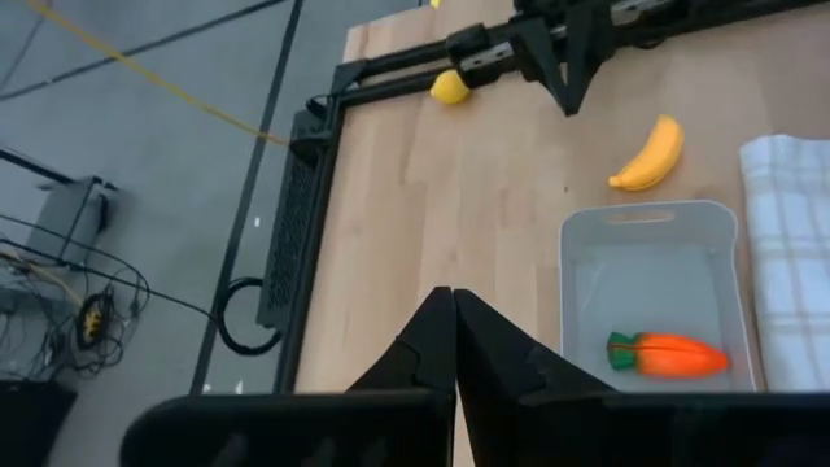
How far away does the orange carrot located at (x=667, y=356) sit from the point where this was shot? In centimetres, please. 35.9 centimetres.
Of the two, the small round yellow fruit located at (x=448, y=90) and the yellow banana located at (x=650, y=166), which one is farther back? The small round yellow fruit.
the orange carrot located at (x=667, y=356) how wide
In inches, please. 1.4 inches.
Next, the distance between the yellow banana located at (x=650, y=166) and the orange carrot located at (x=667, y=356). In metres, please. 0.193 metres.
